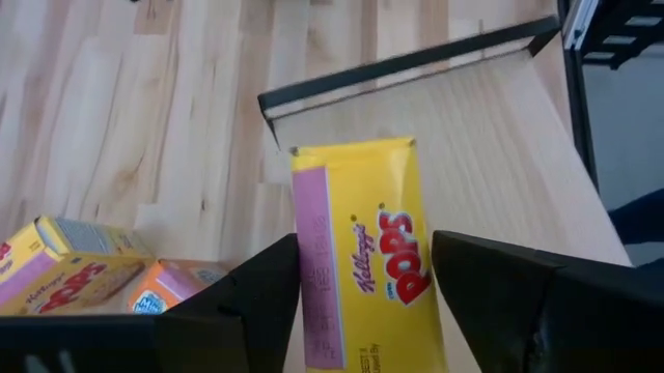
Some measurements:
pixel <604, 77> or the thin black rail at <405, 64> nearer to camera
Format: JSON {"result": "thin black rail at <405, 64>"}
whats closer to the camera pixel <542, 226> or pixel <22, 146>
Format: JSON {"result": "pixel <542, 226>"}
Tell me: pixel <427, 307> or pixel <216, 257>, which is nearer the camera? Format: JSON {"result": "pixel <427, 307>"}
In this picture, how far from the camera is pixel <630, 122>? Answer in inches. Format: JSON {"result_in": 53.3}
